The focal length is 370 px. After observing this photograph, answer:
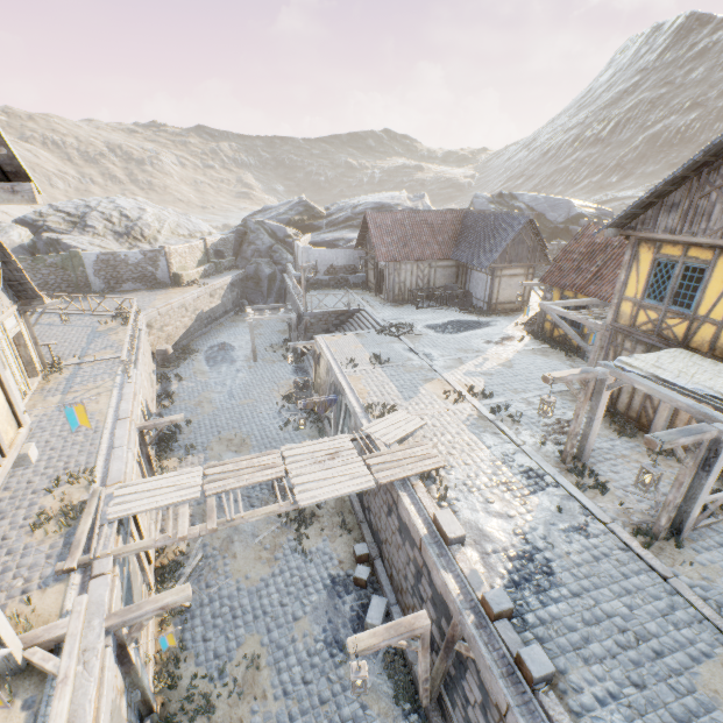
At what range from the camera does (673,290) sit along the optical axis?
35.4ft

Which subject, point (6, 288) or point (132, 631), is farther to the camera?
point (6, 288)

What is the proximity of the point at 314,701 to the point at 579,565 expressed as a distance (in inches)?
258

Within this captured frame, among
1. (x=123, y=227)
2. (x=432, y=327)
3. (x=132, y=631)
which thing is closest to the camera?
(x=132, y=631)

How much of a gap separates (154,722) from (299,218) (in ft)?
142

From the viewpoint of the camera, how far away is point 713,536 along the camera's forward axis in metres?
8.44

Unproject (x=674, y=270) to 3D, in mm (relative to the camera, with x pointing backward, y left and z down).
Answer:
(-10710, -8996, -2612)

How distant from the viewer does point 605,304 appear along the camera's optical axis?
16.0 m

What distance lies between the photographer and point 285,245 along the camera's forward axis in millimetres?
37914

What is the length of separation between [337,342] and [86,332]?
14109mm

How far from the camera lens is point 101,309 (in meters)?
25.0

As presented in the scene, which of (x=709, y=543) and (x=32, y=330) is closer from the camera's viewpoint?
(x=709, y=543)

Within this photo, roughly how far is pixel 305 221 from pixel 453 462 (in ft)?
130

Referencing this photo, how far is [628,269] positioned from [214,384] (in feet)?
67.4

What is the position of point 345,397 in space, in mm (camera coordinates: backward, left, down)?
(-14600, 640, 1411)

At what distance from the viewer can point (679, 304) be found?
1069cm

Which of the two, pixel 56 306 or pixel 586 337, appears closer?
pixel 586 337

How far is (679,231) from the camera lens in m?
10.3

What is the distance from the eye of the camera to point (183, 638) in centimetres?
948

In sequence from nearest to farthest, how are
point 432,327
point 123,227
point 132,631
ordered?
point 132,631, point 432,327, point 123,227

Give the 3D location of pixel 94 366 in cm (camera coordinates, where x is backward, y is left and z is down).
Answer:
(-1674, 1197, 20)

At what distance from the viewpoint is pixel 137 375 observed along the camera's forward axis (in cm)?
1589

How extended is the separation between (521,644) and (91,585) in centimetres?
800
